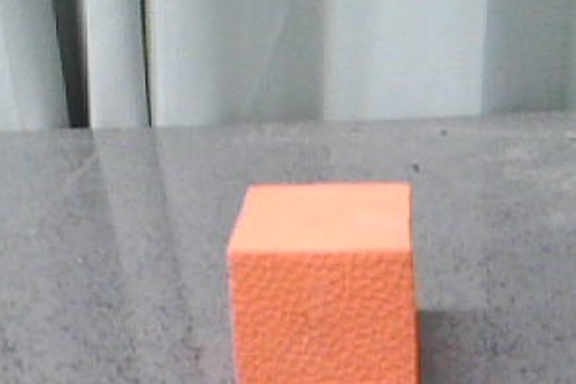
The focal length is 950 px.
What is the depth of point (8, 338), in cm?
38.8
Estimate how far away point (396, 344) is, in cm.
30.4
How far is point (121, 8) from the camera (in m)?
0.644
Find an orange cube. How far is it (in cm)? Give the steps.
Position in the image: (320, 253)
Edges: (231, 298), (414, 298)
Span in the image = 414 - 231 = 183 px
Real span ≈ 5.7 cm
Depth = focal length * real span / span in the image = 950 * 5.7 / 183 = 29.6 cm
